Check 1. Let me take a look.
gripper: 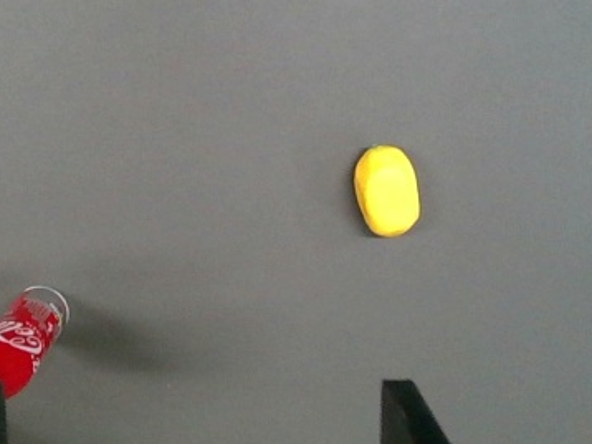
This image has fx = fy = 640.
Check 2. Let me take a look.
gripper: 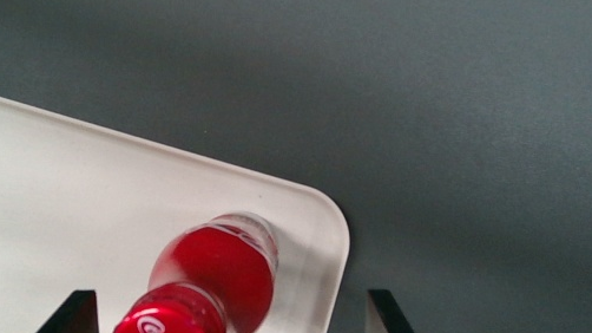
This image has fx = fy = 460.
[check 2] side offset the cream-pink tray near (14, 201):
15.7 cm to the left
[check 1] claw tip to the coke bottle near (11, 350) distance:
39.1 cm
